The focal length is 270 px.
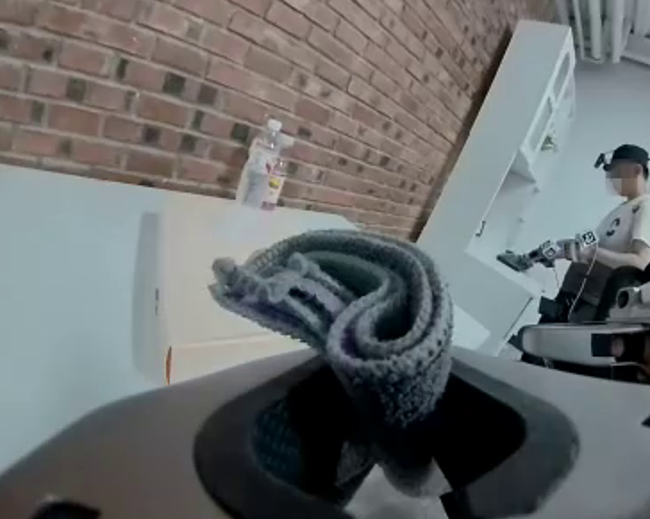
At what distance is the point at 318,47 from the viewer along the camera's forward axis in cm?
57.8

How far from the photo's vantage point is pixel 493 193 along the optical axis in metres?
0.98

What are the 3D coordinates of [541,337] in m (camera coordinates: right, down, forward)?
(0.193, 0.081, 0.198)

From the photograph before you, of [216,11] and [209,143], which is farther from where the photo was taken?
[209,143]

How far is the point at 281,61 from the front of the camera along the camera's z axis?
0.56 m

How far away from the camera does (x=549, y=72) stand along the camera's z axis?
72.1cm

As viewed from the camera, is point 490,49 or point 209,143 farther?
point 490,49

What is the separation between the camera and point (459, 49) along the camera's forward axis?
2.603ft

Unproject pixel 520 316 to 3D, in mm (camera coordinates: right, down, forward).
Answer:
(779, 264, 927)

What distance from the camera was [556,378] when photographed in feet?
0.20

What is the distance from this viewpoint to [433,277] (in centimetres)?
8.1

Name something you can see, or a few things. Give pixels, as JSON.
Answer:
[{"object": "bunched grey cloth", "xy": [356, 311]}]

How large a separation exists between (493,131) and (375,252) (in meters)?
1.25

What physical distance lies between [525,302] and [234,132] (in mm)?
1180

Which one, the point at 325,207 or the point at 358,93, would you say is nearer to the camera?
the point at 358,93

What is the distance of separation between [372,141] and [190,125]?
578 mm

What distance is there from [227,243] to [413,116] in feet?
2.68

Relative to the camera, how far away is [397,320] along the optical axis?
0.08 metres
